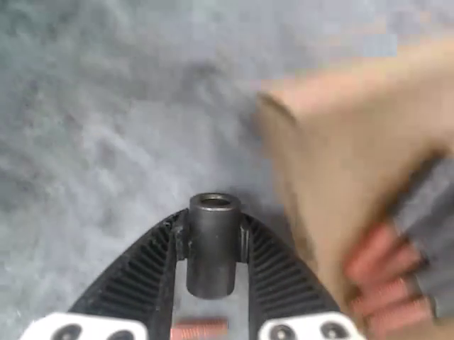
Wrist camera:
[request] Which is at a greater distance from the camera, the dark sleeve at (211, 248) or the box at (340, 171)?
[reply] the box
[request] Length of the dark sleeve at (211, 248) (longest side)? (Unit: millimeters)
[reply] Approximately 40 millimeters.
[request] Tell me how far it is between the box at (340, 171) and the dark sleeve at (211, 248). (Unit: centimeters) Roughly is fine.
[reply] Around 7 centimeters.
